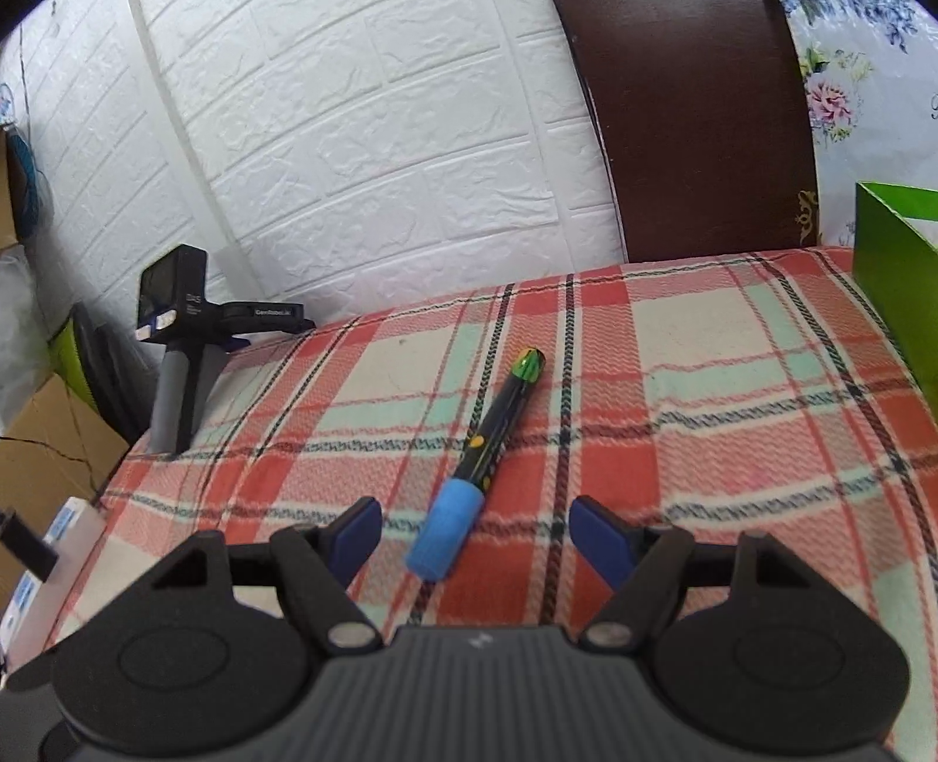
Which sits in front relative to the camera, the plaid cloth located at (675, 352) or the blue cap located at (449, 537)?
The blue cap.
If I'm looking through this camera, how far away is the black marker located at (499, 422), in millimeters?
Approximately 195 mm.
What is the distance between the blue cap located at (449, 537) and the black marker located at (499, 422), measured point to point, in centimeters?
Approximately 5.9 cm.
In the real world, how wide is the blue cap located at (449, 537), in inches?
Approximately 0.7 in.
